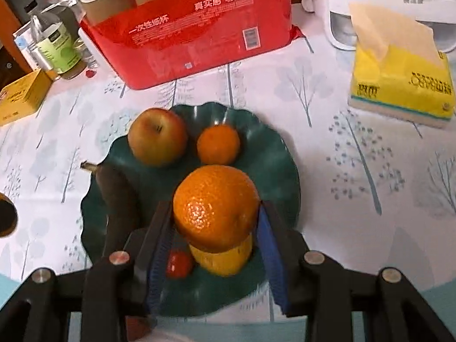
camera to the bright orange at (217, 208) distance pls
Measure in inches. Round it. 4 in
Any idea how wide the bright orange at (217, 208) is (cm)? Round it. 4 cm
